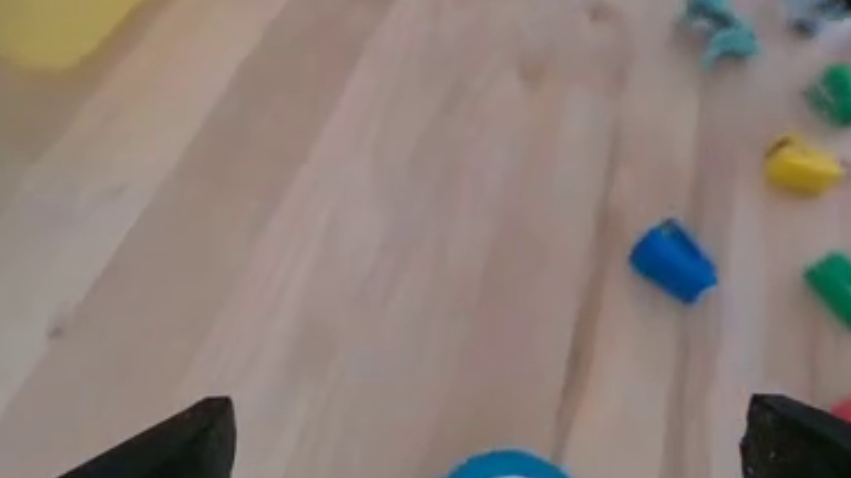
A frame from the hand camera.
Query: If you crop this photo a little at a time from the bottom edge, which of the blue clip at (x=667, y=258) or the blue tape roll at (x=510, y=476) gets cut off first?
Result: the blue tape roll
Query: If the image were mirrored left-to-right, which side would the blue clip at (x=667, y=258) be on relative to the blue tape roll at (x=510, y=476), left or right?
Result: left
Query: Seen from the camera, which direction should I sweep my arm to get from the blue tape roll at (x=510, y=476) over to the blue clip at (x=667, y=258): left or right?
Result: right
